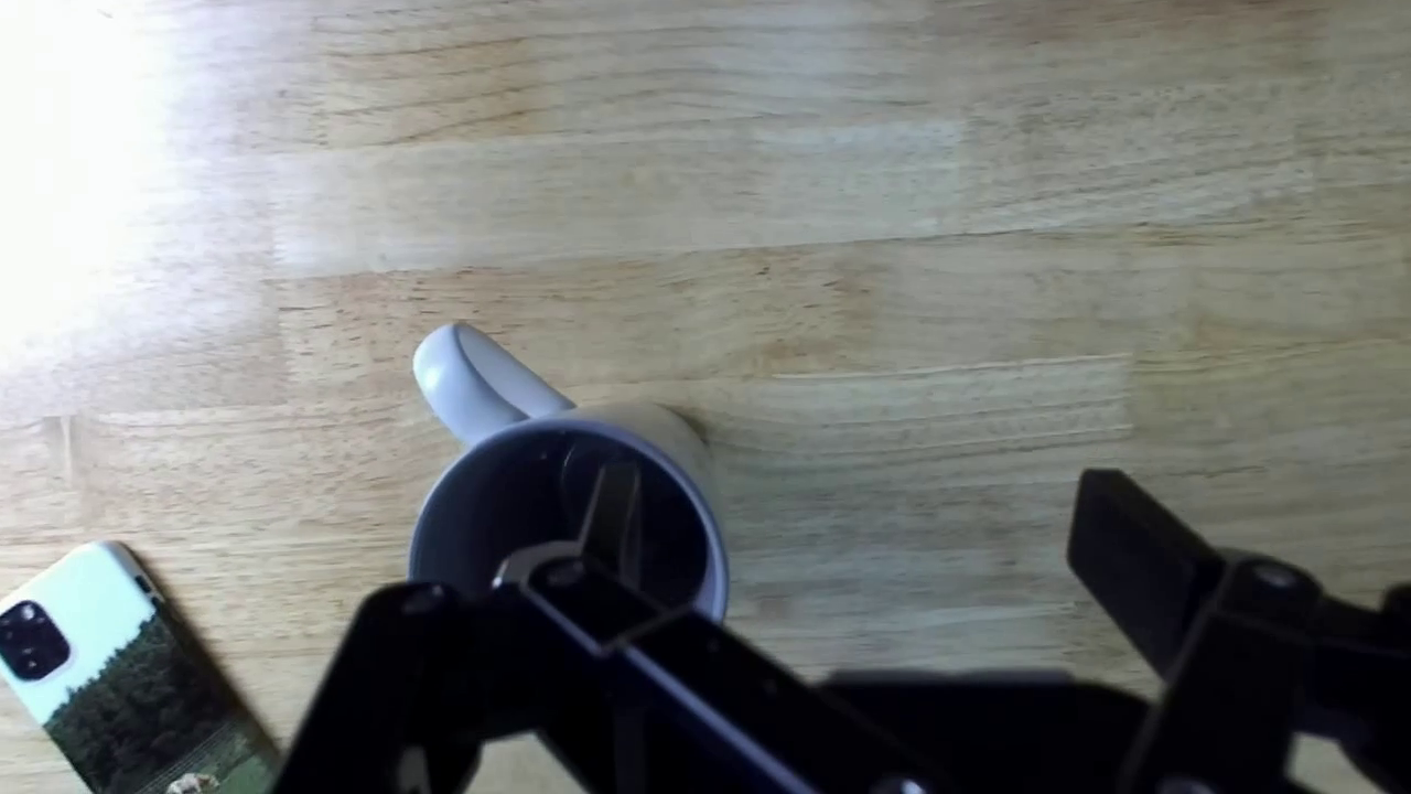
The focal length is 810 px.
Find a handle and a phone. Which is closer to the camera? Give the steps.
Handle: at (482, 389), depth ~ 23.0 cm
Phone: at (110, 674), depth ~ 34.5 cm
Comparison: 23.0 < 34.5
Closer: handle
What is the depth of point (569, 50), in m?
0.320
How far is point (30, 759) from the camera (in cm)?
36.0
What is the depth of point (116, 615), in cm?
34.3
